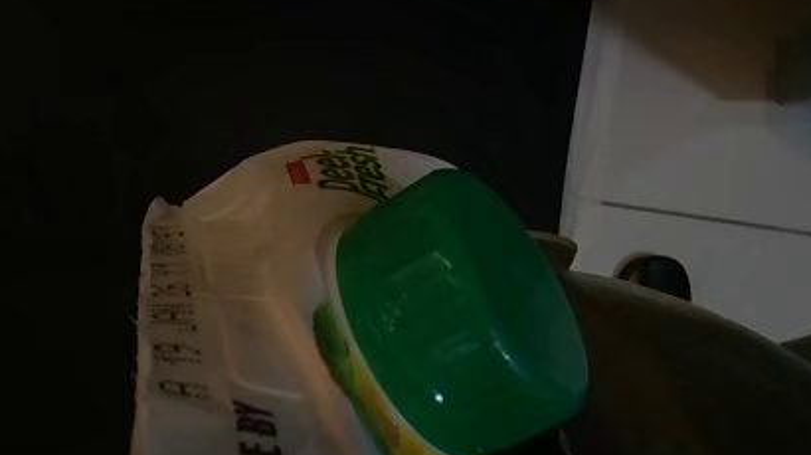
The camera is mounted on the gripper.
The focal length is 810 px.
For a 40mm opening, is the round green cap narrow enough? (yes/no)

yes

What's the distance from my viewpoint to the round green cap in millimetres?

roughly 69mm

